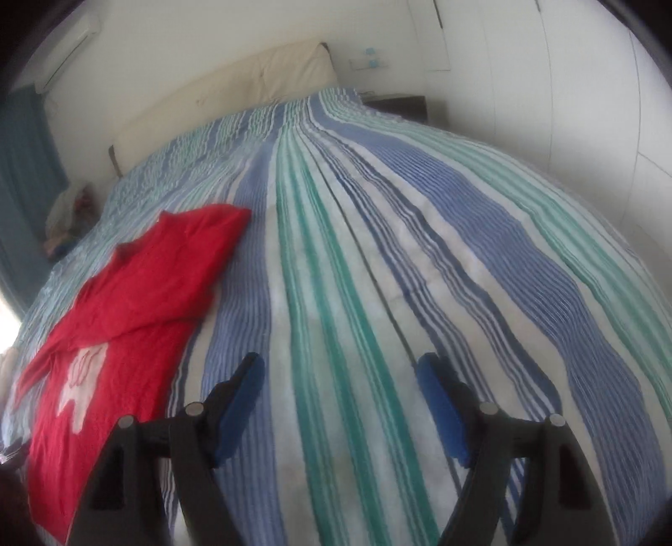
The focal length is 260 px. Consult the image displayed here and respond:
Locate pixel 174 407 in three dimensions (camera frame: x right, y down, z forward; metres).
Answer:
(-0.099, 0.073, 0.121)

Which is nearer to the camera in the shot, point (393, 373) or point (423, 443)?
point (423, 443)

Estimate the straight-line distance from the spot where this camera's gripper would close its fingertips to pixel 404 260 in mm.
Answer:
71

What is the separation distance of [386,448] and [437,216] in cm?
15.5

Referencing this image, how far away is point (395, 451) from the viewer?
87 millimetres

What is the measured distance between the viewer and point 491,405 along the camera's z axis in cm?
6.7

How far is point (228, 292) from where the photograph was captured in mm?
188

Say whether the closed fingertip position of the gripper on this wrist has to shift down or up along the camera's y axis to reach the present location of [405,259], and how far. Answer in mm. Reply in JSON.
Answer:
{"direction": "up", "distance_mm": 54}

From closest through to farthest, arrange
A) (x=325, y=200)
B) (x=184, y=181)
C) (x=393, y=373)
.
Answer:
(x=393, y=373) < (x=325, y=200) < (x=184, y=181)

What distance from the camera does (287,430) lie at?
0.334 ft

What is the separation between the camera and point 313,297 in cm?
15.8

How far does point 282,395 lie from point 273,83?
5.351 feet

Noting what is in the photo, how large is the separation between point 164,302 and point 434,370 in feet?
0.70

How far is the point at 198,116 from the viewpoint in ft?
3.71

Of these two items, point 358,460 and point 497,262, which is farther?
point 497,262

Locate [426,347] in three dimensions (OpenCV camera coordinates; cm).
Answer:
(4.1, 2.9, 11.5)

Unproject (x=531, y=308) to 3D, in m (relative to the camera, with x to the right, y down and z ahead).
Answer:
(0.100, 0.011, 0.108)

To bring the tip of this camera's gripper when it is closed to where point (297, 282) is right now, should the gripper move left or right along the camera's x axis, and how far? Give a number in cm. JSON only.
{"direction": "left", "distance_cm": 2.9}

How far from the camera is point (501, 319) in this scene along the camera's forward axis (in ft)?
0.36

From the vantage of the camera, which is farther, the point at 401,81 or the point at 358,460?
the point at 401,81

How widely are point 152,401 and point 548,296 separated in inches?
9.58

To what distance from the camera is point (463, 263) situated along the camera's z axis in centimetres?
14.0

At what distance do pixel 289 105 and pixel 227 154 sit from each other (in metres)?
0.55

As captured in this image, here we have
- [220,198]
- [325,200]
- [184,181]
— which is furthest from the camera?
[184,181]

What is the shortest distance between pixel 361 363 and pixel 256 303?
87 mm

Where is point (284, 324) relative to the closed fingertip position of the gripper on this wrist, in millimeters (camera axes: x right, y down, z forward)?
(-34, -15, 20)
